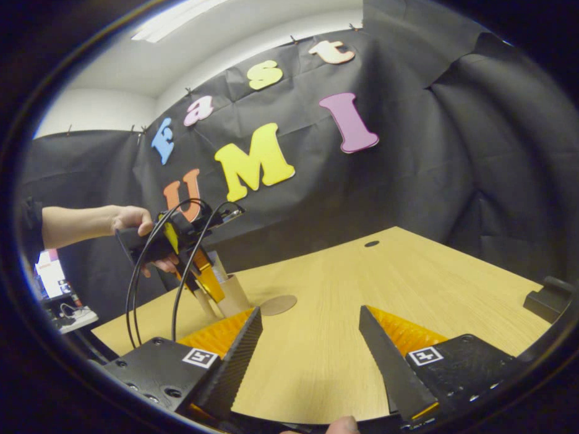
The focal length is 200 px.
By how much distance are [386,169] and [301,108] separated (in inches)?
18.14

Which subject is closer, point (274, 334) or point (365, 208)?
point (274, 334)

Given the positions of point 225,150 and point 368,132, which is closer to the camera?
point 368,132

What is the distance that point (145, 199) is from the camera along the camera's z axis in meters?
1.167

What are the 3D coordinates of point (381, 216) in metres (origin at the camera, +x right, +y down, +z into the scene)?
(0.326, -0.003, 0.654)

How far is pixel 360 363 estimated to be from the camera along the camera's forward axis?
132 mm

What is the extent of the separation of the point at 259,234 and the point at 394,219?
20.85 inches

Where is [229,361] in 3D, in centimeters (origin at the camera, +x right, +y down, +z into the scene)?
(-3.3, 8.1, 7.0)

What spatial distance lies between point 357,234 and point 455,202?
0.403 m

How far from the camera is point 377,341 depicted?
89mm

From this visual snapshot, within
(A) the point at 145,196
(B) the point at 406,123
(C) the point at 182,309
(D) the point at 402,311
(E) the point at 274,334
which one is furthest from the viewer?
(A) the point at 145,196

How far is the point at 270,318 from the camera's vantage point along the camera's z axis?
301mm

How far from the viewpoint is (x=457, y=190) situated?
1.696 ft

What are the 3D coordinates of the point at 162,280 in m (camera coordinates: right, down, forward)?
(-0.902, 0.488, 1.109)

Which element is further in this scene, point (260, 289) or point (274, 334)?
point (260, 289)

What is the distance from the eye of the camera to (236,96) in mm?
870

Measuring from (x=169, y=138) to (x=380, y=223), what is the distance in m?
1.371

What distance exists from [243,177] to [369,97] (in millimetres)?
648

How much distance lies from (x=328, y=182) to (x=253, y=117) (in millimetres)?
527

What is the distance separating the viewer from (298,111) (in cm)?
73.5

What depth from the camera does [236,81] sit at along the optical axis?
868 mm

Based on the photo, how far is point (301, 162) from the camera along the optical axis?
72.7cm

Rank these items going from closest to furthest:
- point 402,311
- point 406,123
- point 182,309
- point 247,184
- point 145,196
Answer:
point 402,311 → point 182,309 → point 406,123 → point 247,184 → point 145,196
